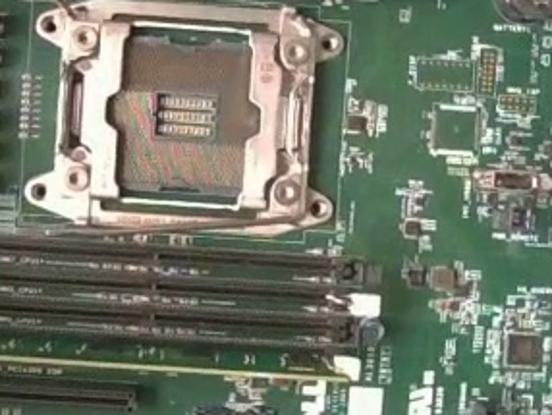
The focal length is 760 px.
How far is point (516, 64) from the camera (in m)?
0.263
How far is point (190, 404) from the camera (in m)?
0.264
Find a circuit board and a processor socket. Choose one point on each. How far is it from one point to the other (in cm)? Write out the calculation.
Circuit board: at (448, 97), depth: about 26.3 cm
Processor socket: at (186, 99), depth: about 25.9 cm
Difference across the image: about 9.1 cm
Depth difference = 26.3 - 25.9 = 0.4 cm
Straight-line distance = sqrt(difference across the image^2 + depth difference^2) = sqrt(9.1^2 + 0.4^2) = 9.1 cm
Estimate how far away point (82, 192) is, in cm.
25.7
